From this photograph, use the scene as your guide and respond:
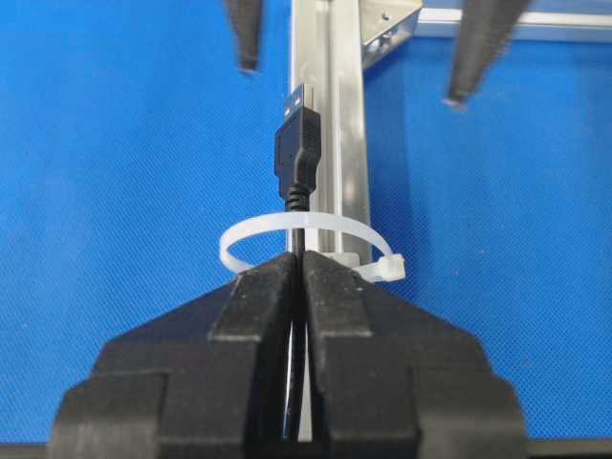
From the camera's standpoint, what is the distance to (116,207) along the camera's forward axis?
0.249 m

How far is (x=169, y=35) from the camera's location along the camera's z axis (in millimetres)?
296

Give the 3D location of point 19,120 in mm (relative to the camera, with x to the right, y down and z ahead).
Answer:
(-122, -51, 268)

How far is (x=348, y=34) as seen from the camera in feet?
0.870

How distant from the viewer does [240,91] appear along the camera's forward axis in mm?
281

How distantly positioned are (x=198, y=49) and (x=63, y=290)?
0.429ft

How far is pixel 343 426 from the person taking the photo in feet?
0.218

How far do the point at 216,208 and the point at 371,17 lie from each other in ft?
0.356

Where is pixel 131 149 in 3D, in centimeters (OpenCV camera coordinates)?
(-7.2, -3.8, 26.3)

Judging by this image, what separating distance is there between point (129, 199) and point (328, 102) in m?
0.090

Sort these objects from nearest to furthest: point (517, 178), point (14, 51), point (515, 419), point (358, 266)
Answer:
point (515, 419)
point (358, 266)
point (517, 178)
point (14, 51)

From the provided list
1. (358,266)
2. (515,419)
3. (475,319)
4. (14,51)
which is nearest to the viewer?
(515,419)

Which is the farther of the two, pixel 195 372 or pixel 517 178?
pixel 517 178

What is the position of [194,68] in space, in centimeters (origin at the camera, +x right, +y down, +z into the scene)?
(-5.0, -7.8, 28.6)

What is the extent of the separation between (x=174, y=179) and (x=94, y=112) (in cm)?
5.2

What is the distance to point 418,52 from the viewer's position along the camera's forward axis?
11.61 inches

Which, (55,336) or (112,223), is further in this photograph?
(112,223)

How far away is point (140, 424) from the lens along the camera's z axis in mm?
66

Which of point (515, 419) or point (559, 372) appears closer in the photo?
point (515, 419)

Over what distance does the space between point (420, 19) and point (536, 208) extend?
0.340 ft

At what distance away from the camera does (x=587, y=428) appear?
0.213m

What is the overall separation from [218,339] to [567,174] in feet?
0.738

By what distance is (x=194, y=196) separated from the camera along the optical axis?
253 mm
